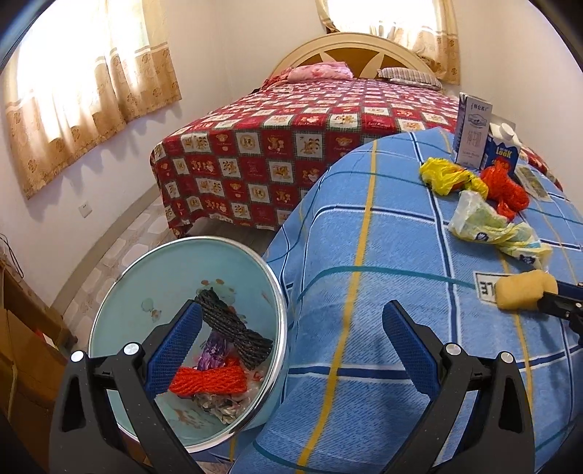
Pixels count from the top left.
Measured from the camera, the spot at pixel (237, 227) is 1188 mm away.
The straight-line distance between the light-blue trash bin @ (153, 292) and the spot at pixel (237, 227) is 956 mm.
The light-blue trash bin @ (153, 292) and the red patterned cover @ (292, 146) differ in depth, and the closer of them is the light-blue trash bin.
